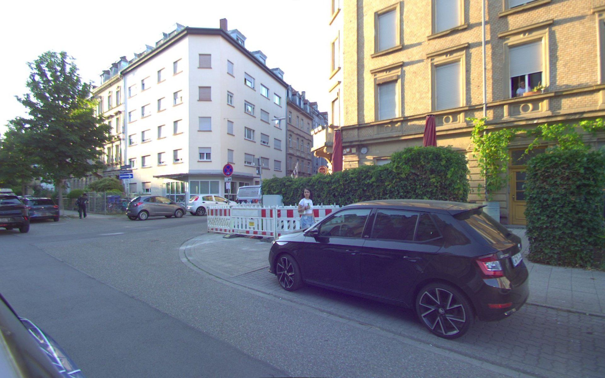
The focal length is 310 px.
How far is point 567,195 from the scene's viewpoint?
6.20 metres

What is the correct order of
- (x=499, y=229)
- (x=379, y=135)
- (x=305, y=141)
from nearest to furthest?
(x=499, y=229) → (x=379, y=135) → (x=305, y=141)

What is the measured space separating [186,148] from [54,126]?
11521 mm

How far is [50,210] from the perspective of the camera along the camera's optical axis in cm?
1850

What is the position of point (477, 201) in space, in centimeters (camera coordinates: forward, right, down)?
(402, 229, 17)

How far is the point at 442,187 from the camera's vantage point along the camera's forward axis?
774 cm

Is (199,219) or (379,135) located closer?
(379,135)

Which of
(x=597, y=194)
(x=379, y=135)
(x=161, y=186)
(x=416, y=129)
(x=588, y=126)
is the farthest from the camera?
(x=161, y=186)

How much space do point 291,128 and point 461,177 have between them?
1578 inches

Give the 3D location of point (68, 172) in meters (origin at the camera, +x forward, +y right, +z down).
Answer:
(20.57, -15.02, -0.97)

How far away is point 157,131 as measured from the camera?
33416 millimetres

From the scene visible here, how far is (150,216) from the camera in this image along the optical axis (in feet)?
62.9

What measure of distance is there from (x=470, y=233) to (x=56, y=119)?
23733 millimetres

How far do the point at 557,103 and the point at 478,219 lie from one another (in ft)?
38.2

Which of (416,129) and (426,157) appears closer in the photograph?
(426,157)

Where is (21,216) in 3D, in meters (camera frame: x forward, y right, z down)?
(11.48, -10.09, 1.02)

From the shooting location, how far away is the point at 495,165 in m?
12.9

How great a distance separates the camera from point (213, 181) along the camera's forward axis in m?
29.3

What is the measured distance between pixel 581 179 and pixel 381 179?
4.13m

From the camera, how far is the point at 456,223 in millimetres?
3525

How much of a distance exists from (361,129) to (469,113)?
209 inches

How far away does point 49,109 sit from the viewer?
743 inches

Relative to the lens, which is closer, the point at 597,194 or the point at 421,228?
the point at 421,228
